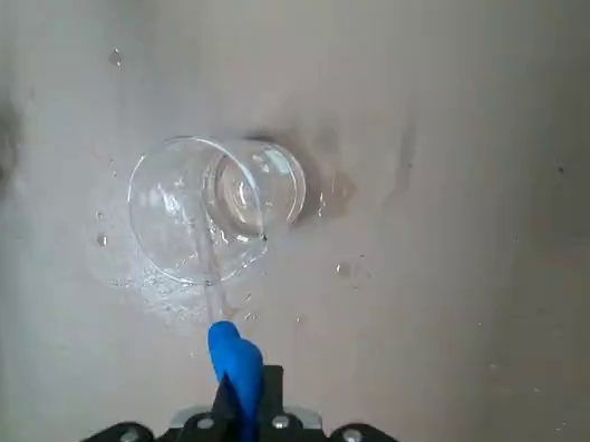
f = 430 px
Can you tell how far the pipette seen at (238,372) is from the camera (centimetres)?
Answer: Roughly 13.3 centimetres.
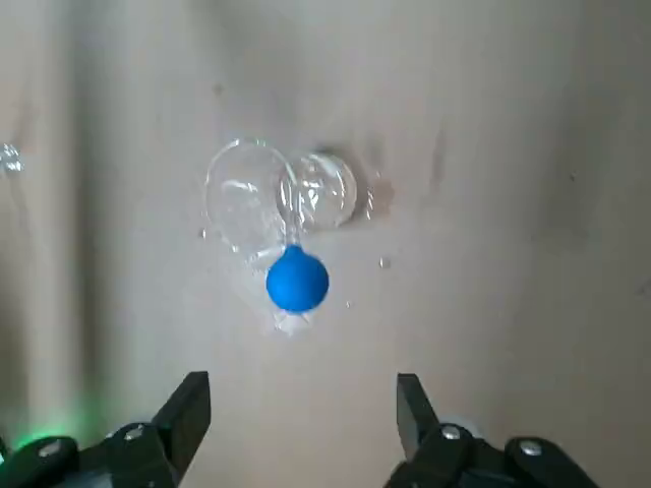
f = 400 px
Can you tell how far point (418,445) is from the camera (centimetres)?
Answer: Roughly 10.4 centimetres.
